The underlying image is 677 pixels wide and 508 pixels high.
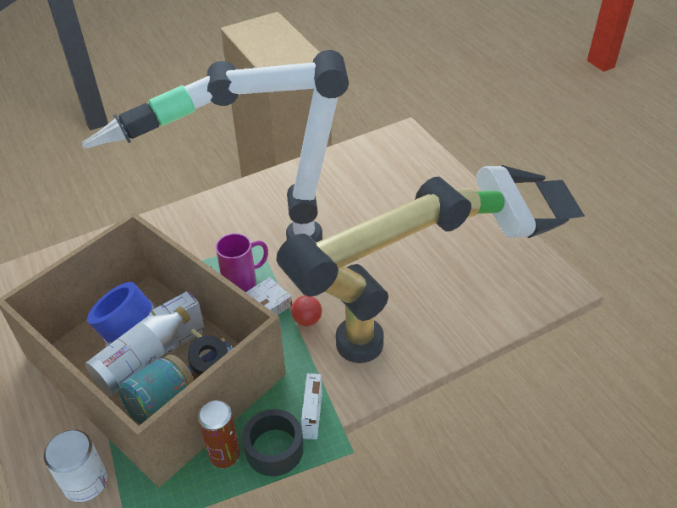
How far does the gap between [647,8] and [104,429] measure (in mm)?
4009

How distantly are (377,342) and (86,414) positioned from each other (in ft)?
1.760

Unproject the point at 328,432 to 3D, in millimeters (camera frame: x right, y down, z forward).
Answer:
(-17, 311, 1305)

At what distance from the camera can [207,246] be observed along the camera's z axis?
1.625 meters

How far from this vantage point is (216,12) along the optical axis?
4255 millimetres

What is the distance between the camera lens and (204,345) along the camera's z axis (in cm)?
131.0

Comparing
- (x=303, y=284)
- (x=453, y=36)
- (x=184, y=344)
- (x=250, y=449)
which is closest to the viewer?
(x=303, y=284)

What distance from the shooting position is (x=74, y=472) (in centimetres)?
115.3

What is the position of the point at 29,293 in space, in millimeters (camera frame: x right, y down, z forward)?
(-555, 71, 1339)

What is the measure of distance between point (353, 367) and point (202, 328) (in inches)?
11.93

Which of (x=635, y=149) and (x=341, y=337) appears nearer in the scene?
(x=341, y=337)

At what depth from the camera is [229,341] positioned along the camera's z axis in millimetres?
1441

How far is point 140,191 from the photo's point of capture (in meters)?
3.191

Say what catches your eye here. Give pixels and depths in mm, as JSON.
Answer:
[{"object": "jar", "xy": [154, 387], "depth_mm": 1190}]

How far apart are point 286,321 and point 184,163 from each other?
2.000m

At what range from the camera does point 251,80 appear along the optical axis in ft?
4.546

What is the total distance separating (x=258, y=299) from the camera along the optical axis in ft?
4.855

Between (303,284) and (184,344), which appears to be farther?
(184,344)
